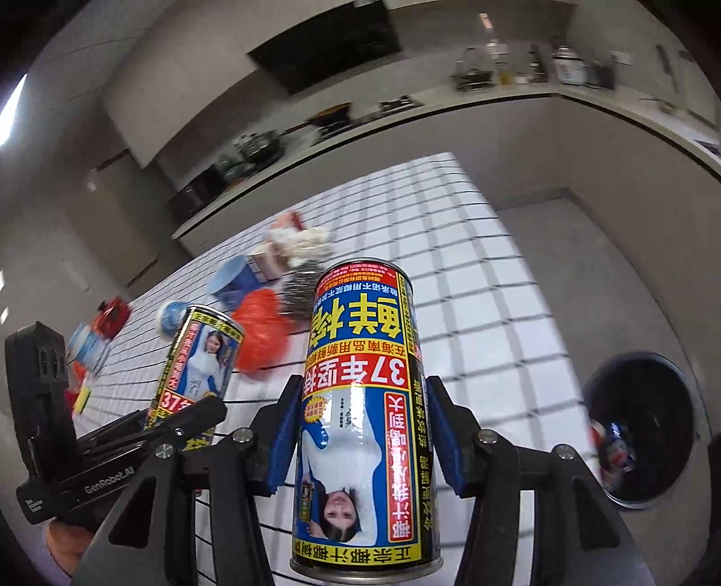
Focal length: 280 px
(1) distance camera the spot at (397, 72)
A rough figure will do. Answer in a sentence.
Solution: The distance from the camera to the spot at (397, 72) is 140 cm.
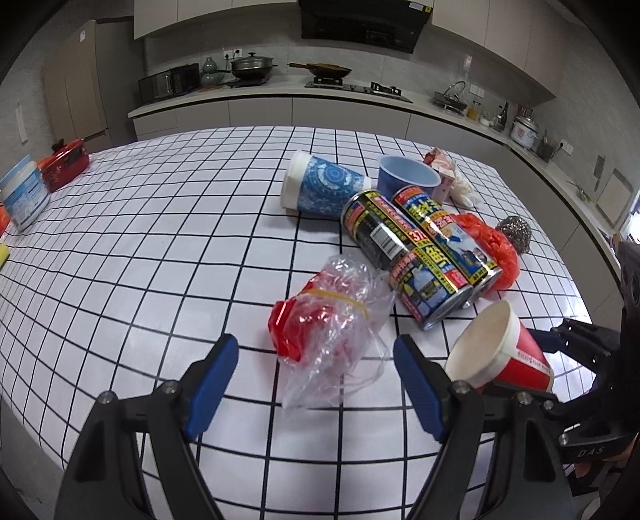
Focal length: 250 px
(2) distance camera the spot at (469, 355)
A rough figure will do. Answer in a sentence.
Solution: The distance from the camera to the spot at (469, 355) is 14 cm.
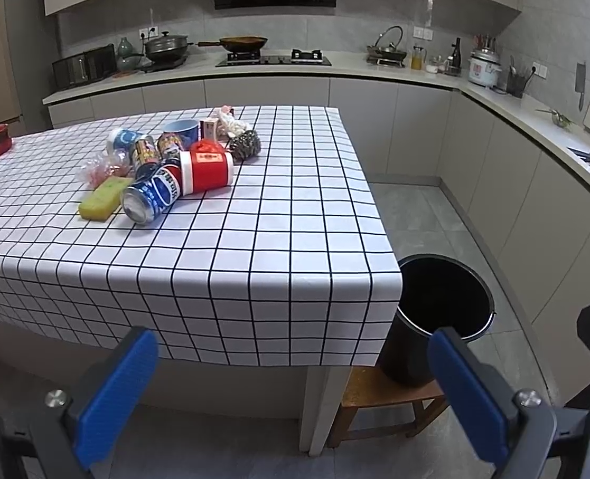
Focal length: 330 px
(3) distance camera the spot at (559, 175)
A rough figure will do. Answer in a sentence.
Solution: The distance from the camera to the spot at (559, 175) is 98 cm.
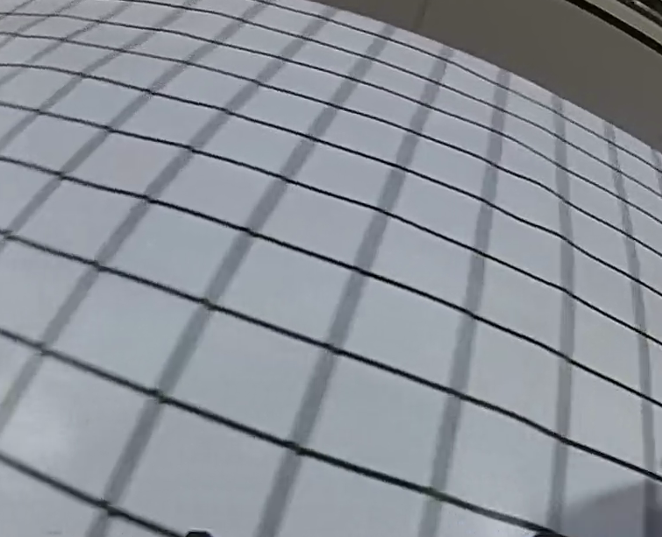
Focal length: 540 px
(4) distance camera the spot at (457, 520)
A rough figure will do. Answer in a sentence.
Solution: The distance from the camera to the spot at (457, 520) is 15 cm.
